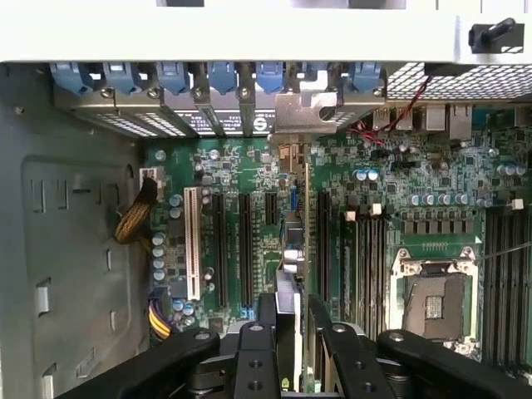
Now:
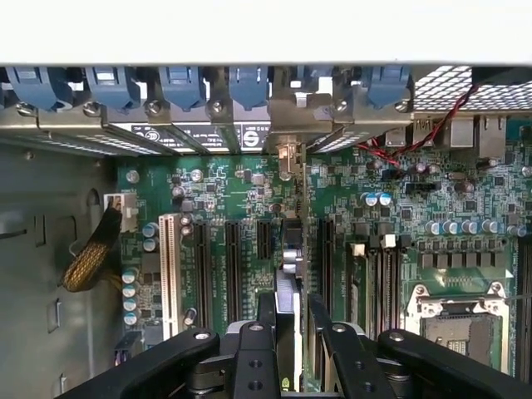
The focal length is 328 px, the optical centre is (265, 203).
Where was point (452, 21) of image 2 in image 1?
[401, 34]
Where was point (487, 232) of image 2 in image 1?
[460, 204]
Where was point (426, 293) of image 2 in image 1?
[407, 255]
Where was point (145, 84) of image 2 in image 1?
[192, 75]
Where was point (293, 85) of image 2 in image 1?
[298, 76]
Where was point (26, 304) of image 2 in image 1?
[90, 247]
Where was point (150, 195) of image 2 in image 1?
[175, 171]
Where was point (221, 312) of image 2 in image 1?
[234, 271]
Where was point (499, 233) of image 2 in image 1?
[469, 205]
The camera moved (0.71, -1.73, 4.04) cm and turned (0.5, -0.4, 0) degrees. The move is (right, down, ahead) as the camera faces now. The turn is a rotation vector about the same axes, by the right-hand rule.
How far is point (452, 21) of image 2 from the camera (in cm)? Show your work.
Match in image 1: (401, 34)
Lens distortion: small
Corrected for the turn = (401, 34) rotated by (-0.5, 0.4, 0) degrees = (403, 37)
Disparity in x = 403 - 452 = -49 px
Pixels from centre = 403 - 265 = 138 px
Depth = (focal length * move right - pixels from centre * move ahead) / disparity = (328 * 0.71 - 138 * 4.04) / (-49) = (232.88 - 557.52) / (-49) = -324.64 / (-49) = 6.6 cm
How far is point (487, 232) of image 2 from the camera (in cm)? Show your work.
Match in image 1: (460, 204)
Lens distortion: small
Corrected for the turn = (460, 204) rotated by (-0.5, 0.4, 0) degrees = (463, 207)
Disparity in y = 207 - 232 = -25 px
Pixels from centre = 207 - 203 = 4 px
Depth = (focal length * move down - pixels from centre * move ahead) / disparity = (328 * (-1.73) - 4 * 4.04) / (-25) = (-567.44 - 16.16) / (-25) = -583.6 / (-25) = 23.3 cm
